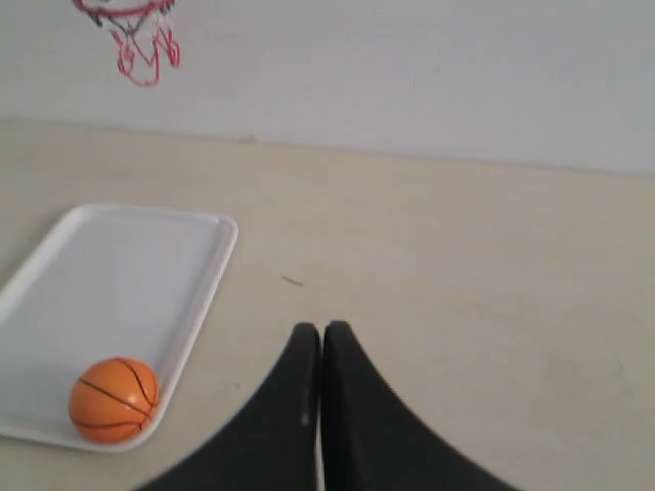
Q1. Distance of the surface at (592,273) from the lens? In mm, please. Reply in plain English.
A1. Along the camera's viewing axis, the surface at (592,273) is 504mm out.

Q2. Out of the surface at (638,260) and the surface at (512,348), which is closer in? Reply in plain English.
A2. For the surface at (638,260) versus the surface at (512,348), closer to the camera is the surface at (512,348).

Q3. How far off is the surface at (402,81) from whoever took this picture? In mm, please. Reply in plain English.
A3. Along the camera's viewing axis, the surface at (402,81) is 591mm out.

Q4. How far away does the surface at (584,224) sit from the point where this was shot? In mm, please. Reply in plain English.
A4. The surface at (584,224) appears at a camera distance of 559mm.

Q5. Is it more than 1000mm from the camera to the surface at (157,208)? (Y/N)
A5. N

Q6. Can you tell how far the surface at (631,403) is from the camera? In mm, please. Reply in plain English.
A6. The distance between the lens and the surface at (631,403) is 399mm.

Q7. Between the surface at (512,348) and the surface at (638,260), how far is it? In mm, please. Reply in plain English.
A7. The Euclidean distance from the surface at (638,260) to the surface at (512,348) measures 188mm.

